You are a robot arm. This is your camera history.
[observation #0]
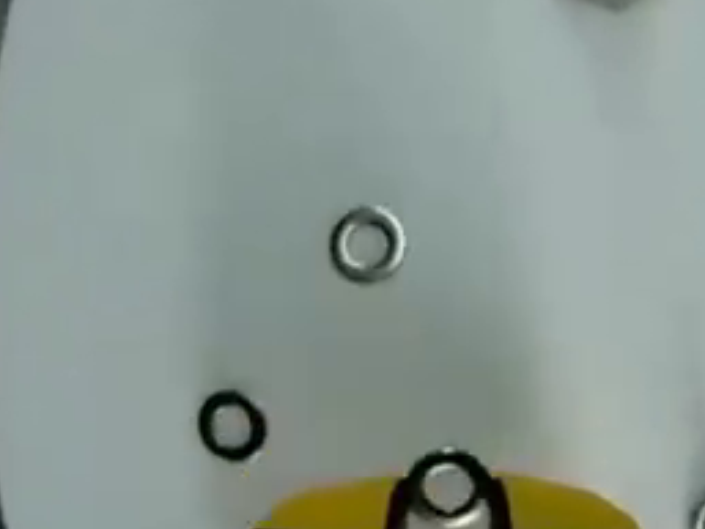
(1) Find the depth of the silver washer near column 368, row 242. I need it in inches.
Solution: 5.8 inches.
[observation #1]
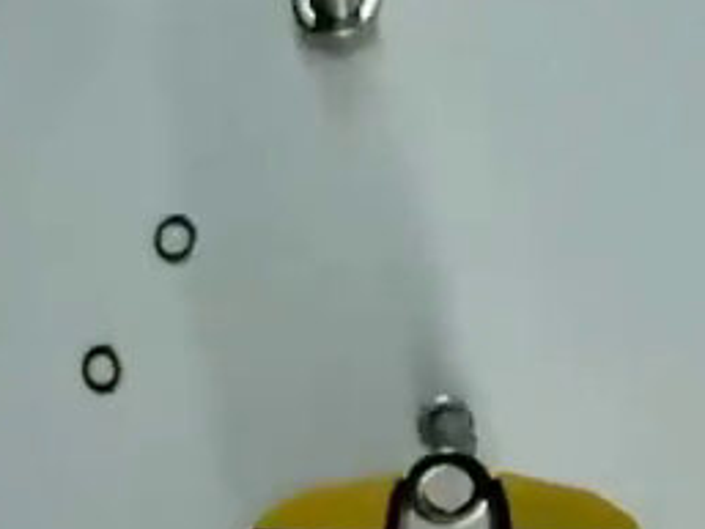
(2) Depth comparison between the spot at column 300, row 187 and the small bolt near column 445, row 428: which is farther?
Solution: The spot at column 300, row 187.
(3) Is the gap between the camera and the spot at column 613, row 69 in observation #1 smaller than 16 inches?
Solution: Yes.
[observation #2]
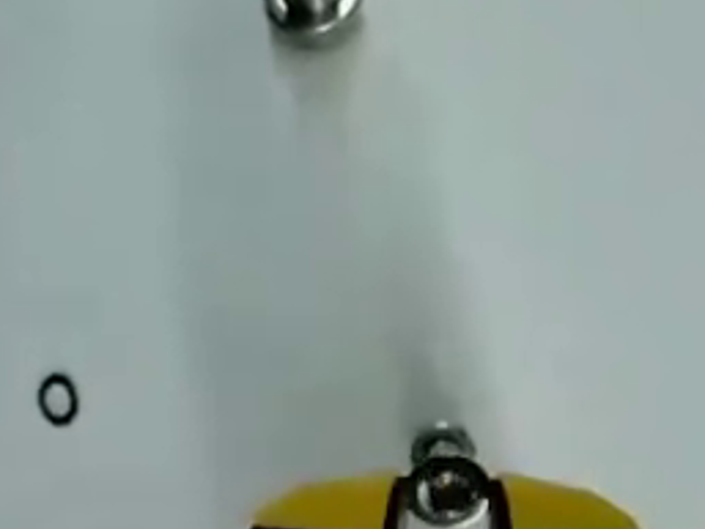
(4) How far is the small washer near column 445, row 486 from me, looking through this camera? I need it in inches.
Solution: 4.8 inches.
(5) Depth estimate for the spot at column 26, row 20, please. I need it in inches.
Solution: 8.6 inches.
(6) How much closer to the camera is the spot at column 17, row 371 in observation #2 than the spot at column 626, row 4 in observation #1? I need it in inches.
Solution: 1.2 inches.
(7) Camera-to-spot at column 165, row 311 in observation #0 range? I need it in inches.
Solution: 6.0 inches.
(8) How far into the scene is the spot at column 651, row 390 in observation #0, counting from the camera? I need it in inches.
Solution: 5.1 inches.
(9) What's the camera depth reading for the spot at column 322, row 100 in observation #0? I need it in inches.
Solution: 6.1 inches.
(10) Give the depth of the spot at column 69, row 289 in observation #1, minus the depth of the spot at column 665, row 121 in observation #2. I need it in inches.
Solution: 1.2 inches.
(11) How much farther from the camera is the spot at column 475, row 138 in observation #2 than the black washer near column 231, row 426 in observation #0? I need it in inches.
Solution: 1.9 inches.
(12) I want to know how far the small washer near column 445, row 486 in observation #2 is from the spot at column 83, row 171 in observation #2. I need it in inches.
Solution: 6.6 inches.
